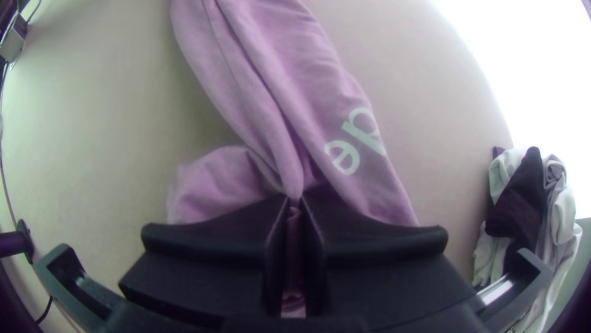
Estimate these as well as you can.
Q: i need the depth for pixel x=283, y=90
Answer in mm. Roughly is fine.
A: 111 millimeters
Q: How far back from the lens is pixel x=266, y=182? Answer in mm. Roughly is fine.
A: 110 millimeters
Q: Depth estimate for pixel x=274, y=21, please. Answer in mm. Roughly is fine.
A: 131 millimeters
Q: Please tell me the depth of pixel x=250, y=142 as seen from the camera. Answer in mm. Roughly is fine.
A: 110 millimeters
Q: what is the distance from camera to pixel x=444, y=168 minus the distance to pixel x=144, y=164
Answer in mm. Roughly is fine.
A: 68 millimeters
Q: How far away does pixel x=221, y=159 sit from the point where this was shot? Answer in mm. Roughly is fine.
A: 110 millimeters
